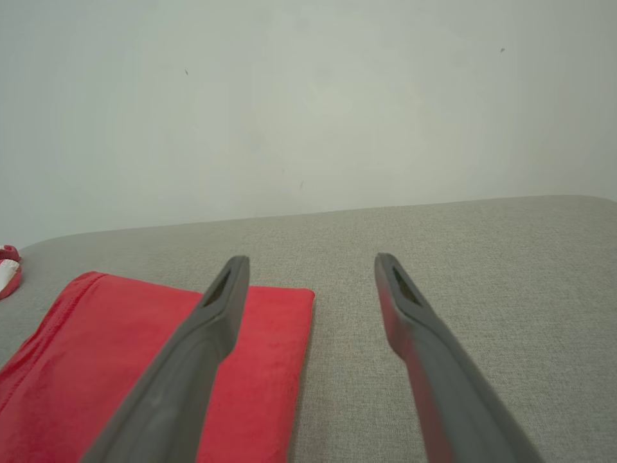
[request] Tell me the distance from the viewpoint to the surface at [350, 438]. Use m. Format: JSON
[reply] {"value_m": 0.181}
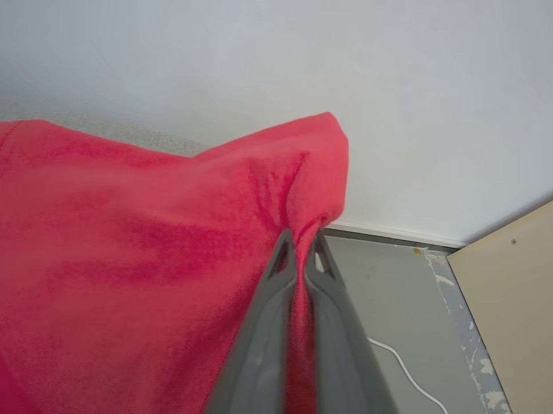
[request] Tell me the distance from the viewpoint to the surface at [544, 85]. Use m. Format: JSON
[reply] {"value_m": 0.420}
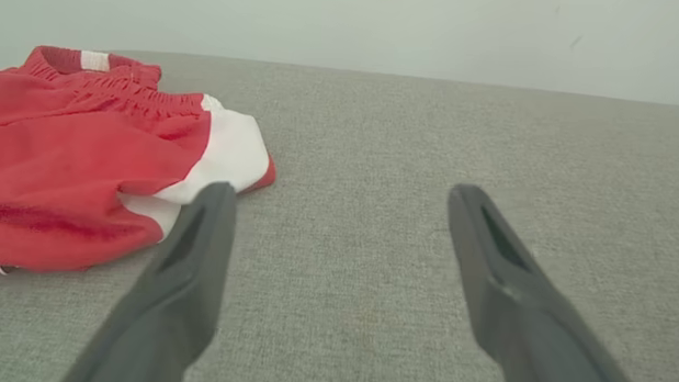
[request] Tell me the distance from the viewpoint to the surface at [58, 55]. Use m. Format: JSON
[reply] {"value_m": 0.378}
